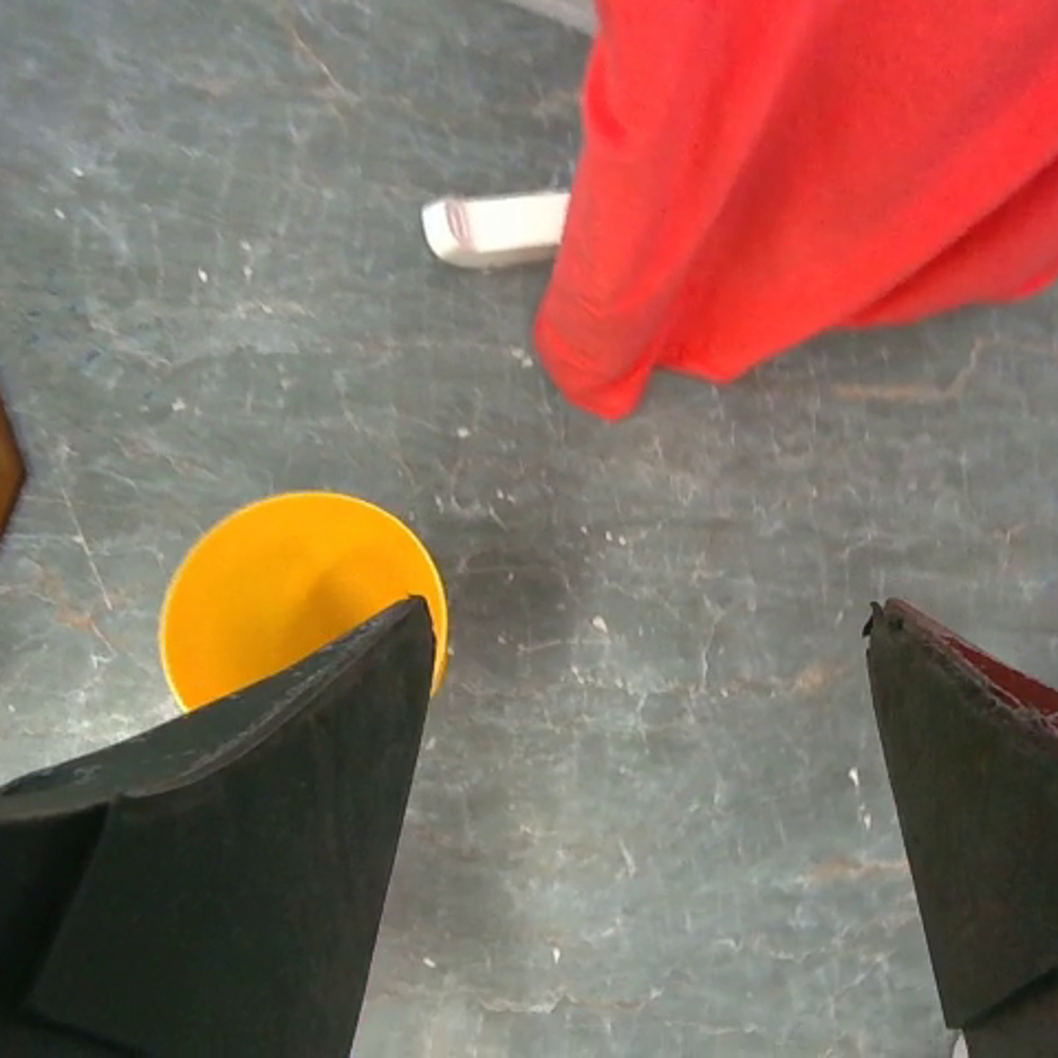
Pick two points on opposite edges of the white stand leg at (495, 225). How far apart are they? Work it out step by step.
True size ~ 3.4 cm
Edges: (494, 200), (498, 266)
Size in pixels = sqrt((498 - 494)**2 + (266 - 200)**2) = 66 px
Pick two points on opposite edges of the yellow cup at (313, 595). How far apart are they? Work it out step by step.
True size ~ 8.2 cm
Edges: (163, 608), (442, 585)
Size in pixels = sqrt((442 - 163)**2 + (608 - 585)**2) = 280 px
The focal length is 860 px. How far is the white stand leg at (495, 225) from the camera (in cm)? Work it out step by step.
Distance = focal length * true size / size in pixels = 860 * 3.4 / 66 = 44.3 cm
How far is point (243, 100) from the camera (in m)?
0.457
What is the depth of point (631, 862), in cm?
43.1
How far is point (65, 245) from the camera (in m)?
0.423
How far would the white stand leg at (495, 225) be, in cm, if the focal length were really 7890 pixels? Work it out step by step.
Distance = focal length * true size / size in pixels = 7890 * 3.4 / 66 = 406.5 cm
